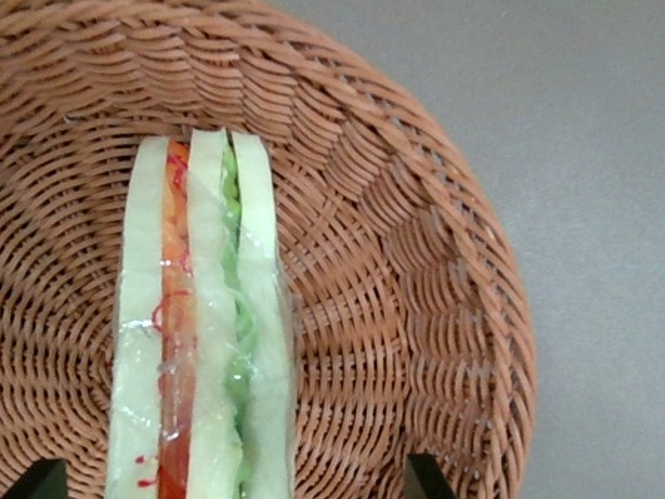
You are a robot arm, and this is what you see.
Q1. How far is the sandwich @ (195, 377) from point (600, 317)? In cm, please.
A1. Approx. 19.6 centimeters

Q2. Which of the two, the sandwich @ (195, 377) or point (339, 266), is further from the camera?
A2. Point (339, 266)

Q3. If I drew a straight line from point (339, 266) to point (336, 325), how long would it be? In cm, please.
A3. Approx. 2.5 centimeters

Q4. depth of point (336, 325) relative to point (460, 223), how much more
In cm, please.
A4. Approx. 4.3 centimeters

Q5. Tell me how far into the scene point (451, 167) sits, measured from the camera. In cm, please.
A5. Approx. 19.9 centimeters

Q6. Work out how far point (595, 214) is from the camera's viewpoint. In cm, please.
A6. Approx. 26.0 centimeters

